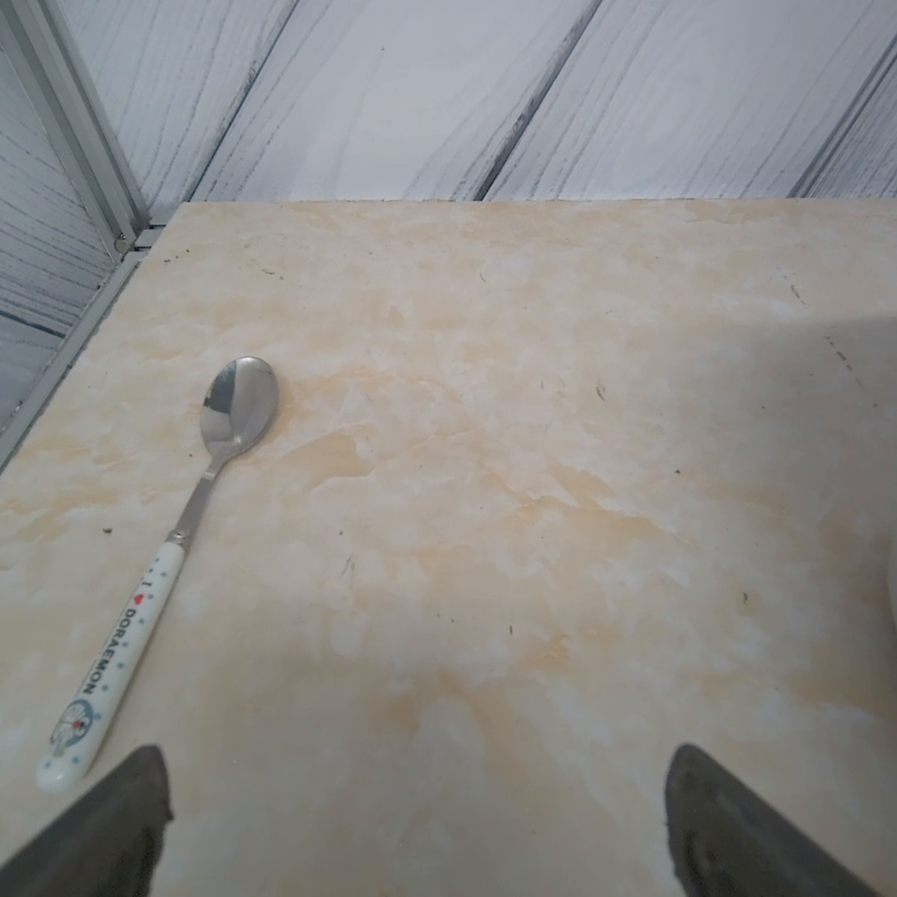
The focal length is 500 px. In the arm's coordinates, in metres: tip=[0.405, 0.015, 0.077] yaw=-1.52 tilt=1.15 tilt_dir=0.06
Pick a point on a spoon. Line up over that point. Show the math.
Spoon: at (241, 403)
Where the gripper would land: (408, 811)
Error right in the picture ≈ -0.073 m
Error up in the picture ≈ 0.146 m
Picture right, in the arm's axes = (cos(yaw), sin(yaw)) = (cos(-1.52), sin(-1.52)) = (0.051, -0.999)
Picture up, in the arm's axes = (-sin(yaw), cos(yaw)) = (0.999, 0.051)
Move = error right · picture right + error up · picture up = -0.073 · (0.051, -0.999) + 0.146 · (0.999, 0.051) = (0.142, 0.080) m
Target = tip + move = (0.405, 0.015) + (0.142, 0.080) = (0.547, 0.095) m
Distance to move = √(0.142² + 0.080²) = 0.163 m
Lined up already (within 0.02 m)? 0.163 ≥ 0.02, so no
